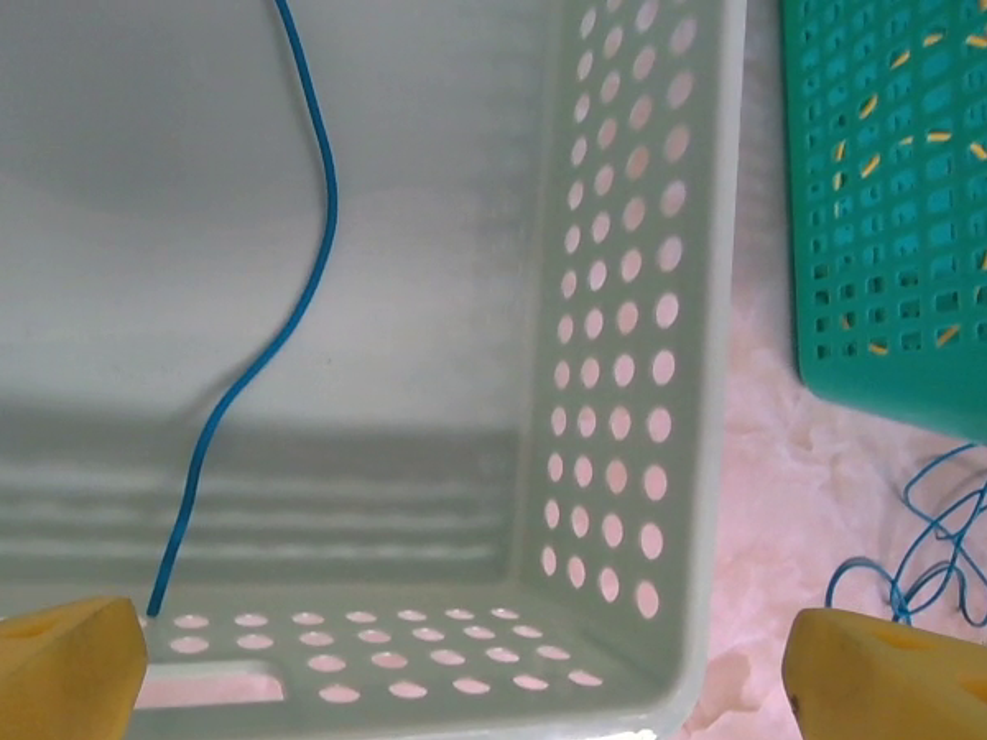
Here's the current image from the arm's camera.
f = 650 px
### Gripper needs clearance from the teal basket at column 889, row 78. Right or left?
left

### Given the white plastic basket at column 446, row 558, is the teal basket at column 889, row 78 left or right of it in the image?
right

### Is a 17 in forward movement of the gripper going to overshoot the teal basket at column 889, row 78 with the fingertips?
Yes

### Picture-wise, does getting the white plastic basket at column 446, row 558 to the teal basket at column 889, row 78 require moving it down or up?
up

